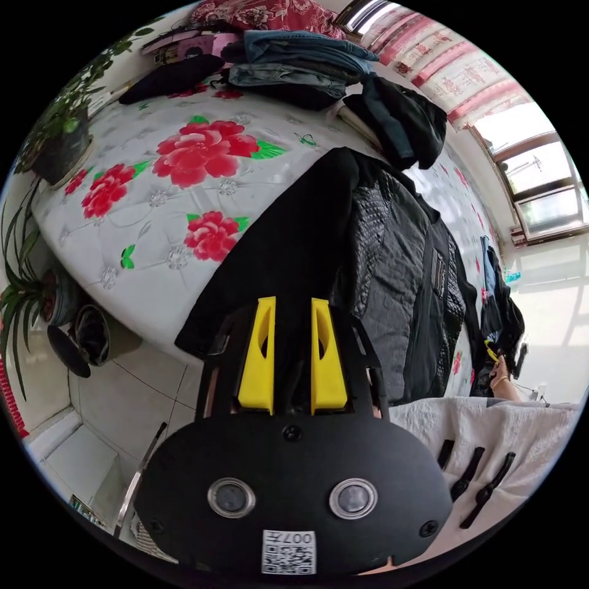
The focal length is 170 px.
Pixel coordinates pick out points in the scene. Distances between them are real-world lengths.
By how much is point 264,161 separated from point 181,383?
1.144m

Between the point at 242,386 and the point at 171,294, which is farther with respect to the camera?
the point at 171,294

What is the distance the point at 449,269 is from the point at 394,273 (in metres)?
0.290

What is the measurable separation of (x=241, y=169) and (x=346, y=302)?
27.5cm

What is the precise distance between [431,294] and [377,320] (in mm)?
206

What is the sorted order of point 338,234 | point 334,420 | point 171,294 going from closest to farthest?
point 334,420 → point 171,294 → point 338,234

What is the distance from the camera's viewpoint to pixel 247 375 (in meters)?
0.070

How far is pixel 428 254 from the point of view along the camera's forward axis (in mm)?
351

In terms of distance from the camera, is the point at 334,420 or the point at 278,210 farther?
the point at 278,210

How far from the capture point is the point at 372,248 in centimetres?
27.9

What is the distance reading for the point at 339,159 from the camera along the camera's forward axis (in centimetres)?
27.4

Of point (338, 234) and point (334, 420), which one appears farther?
point (338, 234)

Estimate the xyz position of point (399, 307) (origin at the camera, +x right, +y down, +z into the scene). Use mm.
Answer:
(202, 16, 305)

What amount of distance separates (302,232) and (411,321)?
28.1 cm

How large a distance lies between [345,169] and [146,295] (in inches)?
15.37

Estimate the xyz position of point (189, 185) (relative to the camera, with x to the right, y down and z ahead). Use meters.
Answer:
(-0.166, -0.176, 0.202)

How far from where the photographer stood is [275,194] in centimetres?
24.5

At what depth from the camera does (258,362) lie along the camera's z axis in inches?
2.97

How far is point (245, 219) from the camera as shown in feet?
0.747

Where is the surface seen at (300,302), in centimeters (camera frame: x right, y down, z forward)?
(0.6, 0.4, 23.4)

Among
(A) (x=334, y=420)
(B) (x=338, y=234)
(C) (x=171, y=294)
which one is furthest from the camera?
(B) (x=338, y=234)

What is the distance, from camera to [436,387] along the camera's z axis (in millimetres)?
315

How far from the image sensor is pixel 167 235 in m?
0.188
